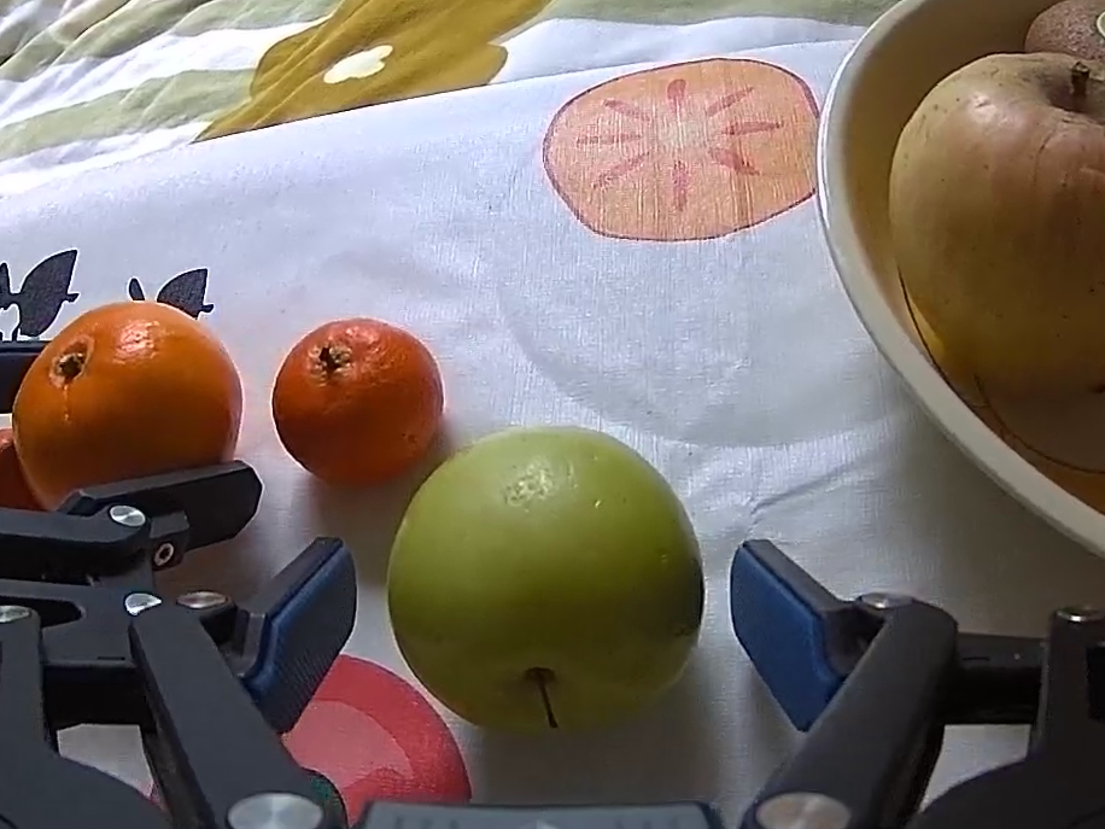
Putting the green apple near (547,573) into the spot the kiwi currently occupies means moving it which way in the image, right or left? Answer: right
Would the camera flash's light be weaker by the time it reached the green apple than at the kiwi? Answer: no
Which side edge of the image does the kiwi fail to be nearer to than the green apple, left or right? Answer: left
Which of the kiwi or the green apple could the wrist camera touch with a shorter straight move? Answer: the green apple
